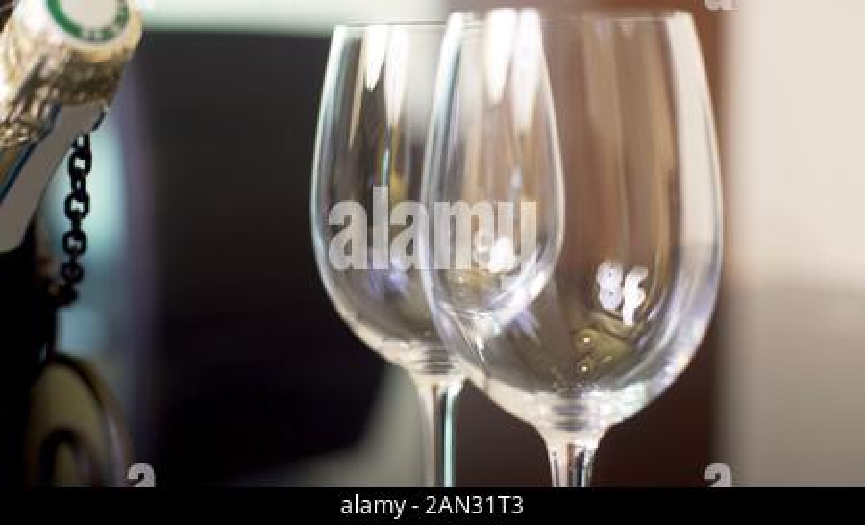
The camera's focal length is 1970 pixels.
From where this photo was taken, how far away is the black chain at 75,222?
about 0.69 meters
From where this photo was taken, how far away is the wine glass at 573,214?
about 0.53 meters
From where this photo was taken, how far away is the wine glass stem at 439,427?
about 0.65 meters
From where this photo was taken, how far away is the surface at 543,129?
about 0.52 meters
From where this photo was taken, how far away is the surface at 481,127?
about 0.52 meters
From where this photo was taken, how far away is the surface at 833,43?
about 0.67 meters
